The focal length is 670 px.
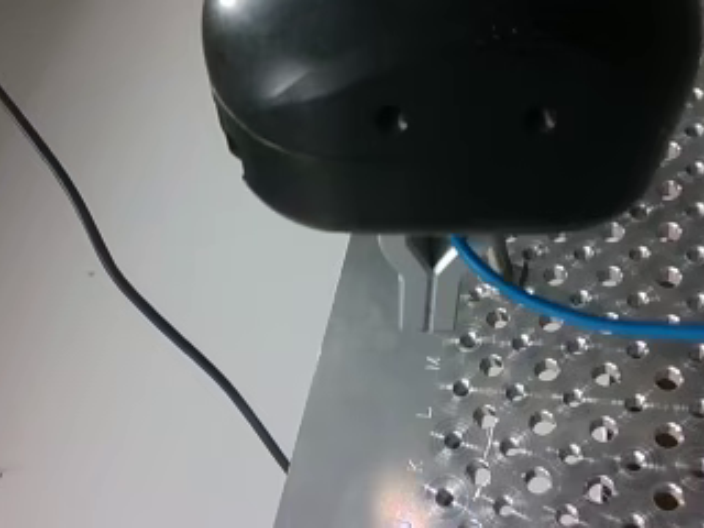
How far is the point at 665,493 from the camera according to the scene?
0.678 ft

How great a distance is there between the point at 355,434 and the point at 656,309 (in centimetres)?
12.0

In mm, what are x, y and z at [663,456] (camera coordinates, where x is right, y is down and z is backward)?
(101, 62, -212)

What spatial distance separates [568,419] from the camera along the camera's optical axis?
0.228 meters

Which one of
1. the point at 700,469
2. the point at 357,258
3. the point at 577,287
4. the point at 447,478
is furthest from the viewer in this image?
the point at 357,258

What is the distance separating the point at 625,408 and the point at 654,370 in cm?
1.7

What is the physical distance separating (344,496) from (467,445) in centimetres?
4.8

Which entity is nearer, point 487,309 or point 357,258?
point 487,309

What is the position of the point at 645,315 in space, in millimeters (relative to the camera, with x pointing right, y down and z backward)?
(106, 19, -237)

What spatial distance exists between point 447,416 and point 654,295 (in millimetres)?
88

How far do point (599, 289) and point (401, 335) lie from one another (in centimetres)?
7.8

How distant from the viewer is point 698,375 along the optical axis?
0.724ft

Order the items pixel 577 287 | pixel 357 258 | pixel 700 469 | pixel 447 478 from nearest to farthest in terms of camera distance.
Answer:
pixel 700 469 → pixel 447 478 → pixel 577 287 → pixel 357 258

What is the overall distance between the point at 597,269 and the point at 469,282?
0.050 m

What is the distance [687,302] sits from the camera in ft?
0.773

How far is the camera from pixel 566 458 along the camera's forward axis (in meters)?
0.222

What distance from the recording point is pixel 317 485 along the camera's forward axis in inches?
9.69

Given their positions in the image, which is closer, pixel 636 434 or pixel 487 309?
pixel 636 434

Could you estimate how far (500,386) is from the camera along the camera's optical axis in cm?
24.3

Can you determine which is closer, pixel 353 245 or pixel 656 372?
pixel 656 372

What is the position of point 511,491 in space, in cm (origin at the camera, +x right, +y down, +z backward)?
(5.4, 7.7, -22.2)

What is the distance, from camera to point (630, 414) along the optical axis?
8.73 inches

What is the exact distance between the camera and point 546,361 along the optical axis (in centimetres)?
24.2
